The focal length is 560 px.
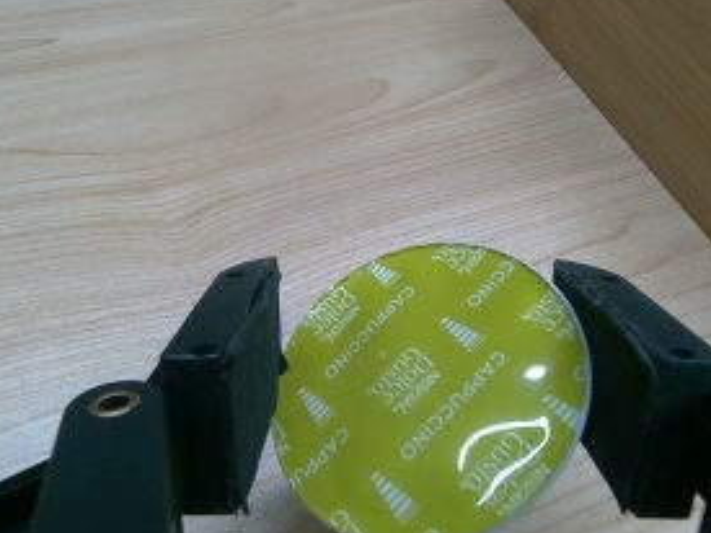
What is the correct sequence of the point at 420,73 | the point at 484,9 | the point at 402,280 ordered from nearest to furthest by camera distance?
the point at 402,280 < the point at 420,73 < the point at 484,9

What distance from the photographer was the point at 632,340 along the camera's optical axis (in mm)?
67

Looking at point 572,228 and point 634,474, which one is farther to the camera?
point 572,228

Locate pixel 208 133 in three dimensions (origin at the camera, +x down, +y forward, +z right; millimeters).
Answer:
(-46, 197, -51)

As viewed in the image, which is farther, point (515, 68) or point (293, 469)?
point (515, 68)

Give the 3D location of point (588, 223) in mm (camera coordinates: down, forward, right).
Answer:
(-14, 189, 79)

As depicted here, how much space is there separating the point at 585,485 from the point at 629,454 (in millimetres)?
81

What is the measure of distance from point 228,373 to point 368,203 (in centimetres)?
12.6

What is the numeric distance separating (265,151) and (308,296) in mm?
60

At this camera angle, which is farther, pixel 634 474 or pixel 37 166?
pixel 37 166

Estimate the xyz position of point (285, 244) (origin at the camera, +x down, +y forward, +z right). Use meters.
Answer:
(-0.007, 0.173, -0.021)

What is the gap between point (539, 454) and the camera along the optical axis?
7.2cm

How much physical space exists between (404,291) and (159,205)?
4.37 inches

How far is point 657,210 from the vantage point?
195 millimetres

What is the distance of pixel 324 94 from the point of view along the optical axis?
21.4 cm

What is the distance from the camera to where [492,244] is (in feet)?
0.593

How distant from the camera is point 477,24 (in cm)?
25.2

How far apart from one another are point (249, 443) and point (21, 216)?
136mm

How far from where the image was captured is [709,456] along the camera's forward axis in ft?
0.205

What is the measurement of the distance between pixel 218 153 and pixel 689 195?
163mm

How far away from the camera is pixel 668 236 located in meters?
0.189

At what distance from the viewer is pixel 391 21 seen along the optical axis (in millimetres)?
246

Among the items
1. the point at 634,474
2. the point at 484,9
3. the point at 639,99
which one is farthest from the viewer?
the point at 484,9
